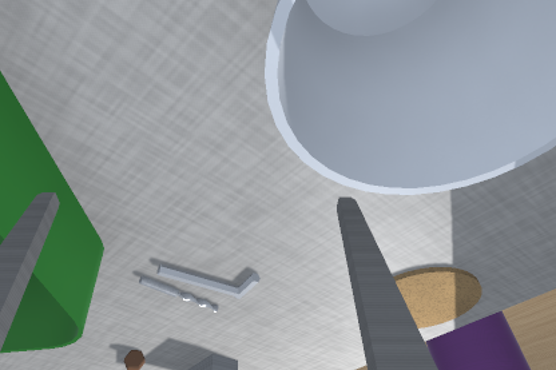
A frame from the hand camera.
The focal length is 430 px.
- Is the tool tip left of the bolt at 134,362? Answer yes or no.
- no
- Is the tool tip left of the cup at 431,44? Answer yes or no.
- yes
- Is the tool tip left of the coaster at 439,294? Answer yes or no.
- yes
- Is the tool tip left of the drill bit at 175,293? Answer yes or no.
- no
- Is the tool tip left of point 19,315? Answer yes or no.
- no
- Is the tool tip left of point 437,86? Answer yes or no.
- yes
